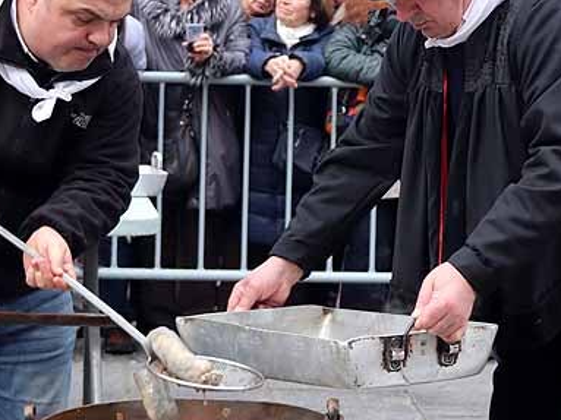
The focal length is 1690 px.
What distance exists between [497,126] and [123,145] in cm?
89

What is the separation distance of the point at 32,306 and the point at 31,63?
0.66 m

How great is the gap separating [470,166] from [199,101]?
3.69 meters

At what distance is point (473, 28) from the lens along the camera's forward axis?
3.62 m

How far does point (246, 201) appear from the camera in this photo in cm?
728

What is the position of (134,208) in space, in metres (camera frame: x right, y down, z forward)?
(-0.47, -0.01, 5.52)

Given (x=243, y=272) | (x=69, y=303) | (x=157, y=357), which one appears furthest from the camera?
(x=243, y=272)

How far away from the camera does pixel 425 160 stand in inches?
148

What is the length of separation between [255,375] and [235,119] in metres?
4.13

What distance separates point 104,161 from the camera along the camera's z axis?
387 centimetres

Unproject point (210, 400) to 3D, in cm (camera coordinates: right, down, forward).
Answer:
(-15, 40, 362)

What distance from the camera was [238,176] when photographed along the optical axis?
7.33 meters

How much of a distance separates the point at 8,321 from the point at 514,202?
1.14 meters

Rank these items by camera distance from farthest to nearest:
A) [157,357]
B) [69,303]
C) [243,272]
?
[243,272] > [69,303] > [157,357]

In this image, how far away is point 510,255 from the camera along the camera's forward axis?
3323 mm

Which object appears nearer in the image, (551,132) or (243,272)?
(551,132)

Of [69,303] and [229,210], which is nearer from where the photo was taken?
[69,303]

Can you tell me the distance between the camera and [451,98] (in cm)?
371

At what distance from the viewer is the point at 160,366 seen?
3.35 m

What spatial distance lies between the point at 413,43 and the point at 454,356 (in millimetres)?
891

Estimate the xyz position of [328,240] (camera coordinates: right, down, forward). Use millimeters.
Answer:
(111, 71, 3886)

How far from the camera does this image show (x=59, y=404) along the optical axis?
407 cm
